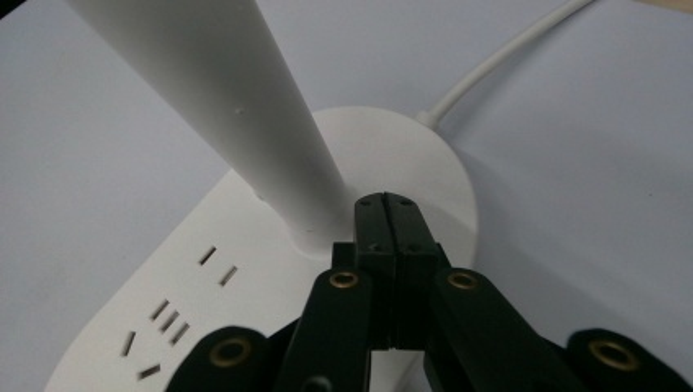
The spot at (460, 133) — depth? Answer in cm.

roughly 16.3 cm

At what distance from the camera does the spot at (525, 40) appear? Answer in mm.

roughly 174 mm

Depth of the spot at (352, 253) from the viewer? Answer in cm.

roughly 8.3 cm

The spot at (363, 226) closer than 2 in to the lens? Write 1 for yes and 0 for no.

0

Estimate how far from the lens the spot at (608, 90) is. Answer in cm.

roughly 15.3 cm

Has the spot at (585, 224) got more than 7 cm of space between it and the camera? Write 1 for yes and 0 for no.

1

